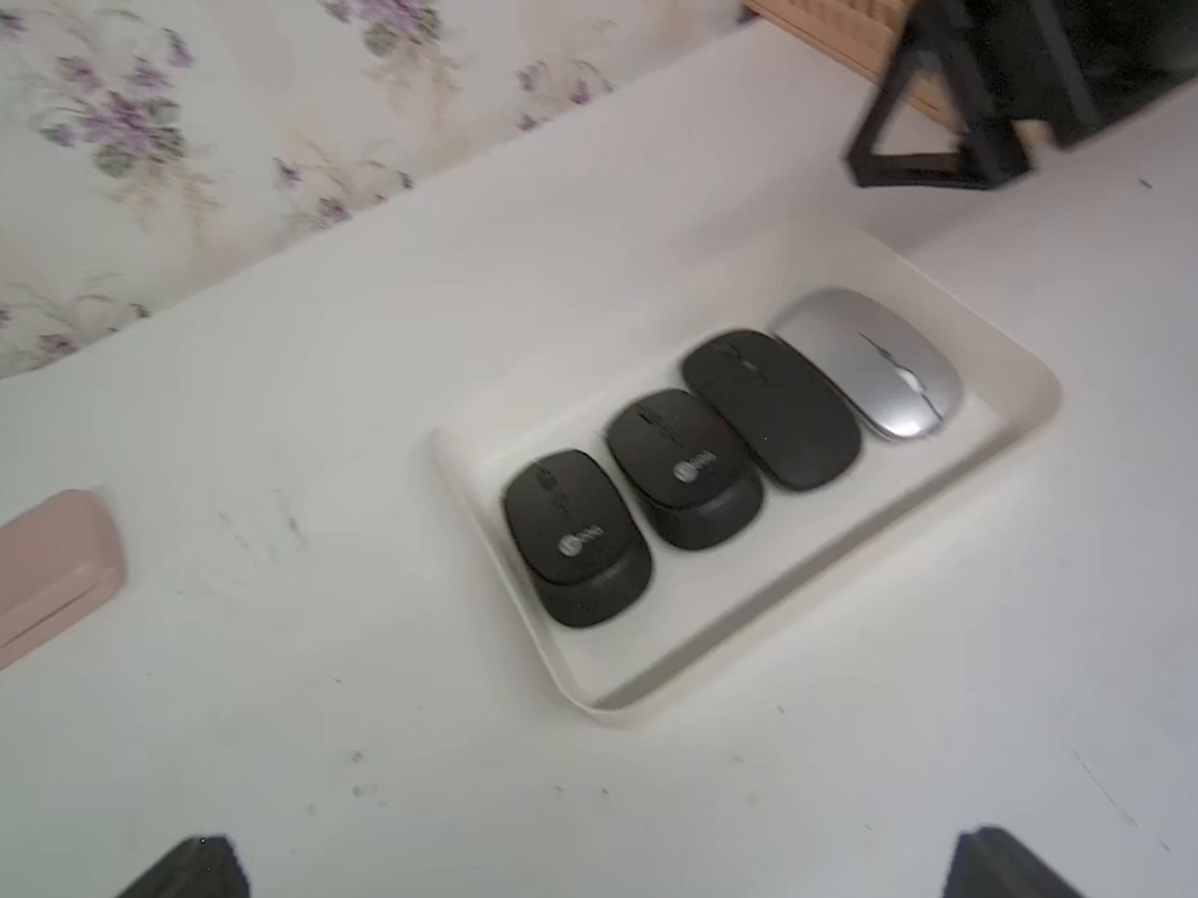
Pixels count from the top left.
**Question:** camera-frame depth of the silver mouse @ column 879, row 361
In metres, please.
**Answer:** 0.415

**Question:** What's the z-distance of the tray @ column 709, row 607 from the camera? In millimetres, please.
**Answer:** 356

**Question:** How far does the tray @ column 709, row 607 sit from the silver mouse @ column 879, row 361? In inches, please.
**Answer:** 6.5

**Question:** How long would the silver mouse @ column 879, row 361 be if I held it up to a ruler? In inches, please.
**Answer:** 4.2

